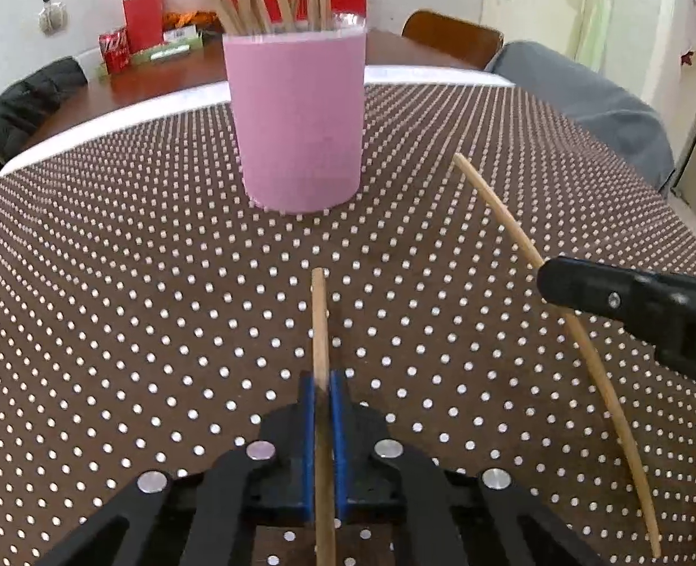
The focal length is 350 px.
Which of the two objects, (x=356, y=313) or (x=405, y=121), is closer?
(x=356, y=313)

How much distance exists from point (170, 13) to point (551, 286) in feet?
3.955

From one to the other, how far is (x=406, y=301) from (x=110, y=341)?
0.153m

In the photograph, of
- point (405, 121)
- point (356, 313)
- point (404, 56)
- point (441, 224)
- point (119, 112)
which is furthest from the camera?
point (404, 56)

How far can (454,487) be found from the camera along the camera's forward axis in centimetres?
7.1

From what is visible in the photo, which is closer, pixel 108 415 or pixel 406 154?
pixel 108 415

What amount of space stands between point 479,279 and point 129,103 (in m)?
0.502

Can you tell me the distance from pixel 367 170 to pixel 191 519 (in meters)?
0.240

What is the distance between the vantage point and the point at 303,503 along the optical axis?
2.54 inches

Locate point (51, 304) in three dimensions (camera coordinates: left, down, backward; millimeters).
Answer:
(180, 11, -156)

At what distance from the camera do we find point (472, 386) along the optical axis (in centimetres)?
14.3

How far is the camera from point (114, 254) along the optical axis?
184 mm

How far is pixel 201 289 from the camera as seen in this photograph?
0.170 m

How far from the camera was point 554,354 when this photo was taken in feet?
0.506

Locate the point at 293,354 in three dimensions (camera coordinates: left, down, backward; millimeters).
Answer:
(24, 31, -150)

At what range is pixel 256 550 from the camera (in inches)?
3.72

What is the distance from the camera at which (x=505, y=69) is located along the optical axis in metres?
0.602

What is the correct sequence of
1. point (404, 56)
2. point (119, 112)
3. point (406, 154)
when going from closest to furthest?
1. point (406, 154)
2. point (119, 112)
3. point (404, 56)

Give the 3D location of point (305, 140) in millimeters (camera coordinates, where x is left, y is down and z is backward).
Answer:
(22, -78, -179)

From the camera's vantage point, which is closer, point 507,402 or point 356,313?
point 507,402

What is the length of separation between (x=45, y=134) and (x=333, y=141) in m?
0.509

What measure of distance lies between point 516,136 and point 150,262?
14.23 inches

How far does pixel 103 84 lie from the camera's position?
525 mm
